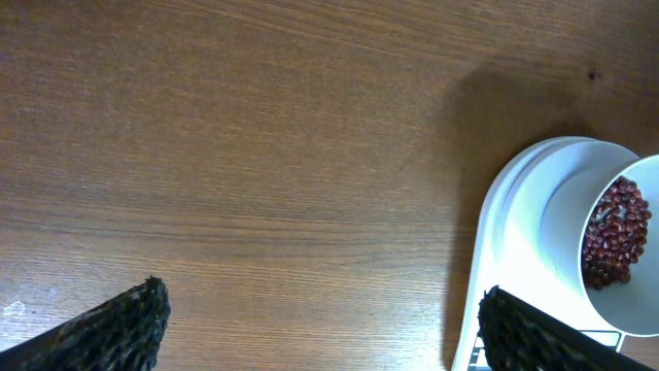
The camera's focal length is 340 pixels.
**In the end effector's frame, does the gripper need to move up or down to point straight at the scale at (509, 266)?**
For pointing at the scale at (509, 266), the required vertical shift in the gripper's frame is down.

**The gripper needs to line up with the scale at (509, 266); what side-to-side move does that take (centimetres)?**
The left-right offset of the scale at (509, 266) with respect to the end effector is 13.9 centimeters to the right.

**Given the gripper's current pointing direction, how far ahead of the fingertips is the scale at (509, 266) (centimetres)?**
In the pointing direction, the distance still to close between the jaws and the scale at (509, 266) is 13.3 centimeters.

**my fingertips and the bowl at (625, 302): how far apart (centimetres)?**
From the end effector fingertips to the bowl at (625, 302) it is 27.2 centimeters.

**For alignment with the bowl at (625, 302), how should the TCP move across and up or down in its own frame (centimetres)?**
The in-plane displacement from the gripper axis to the bowl at (625, 302) amounts to 22.0 centimeters to the right and 11.4 centimeters down.

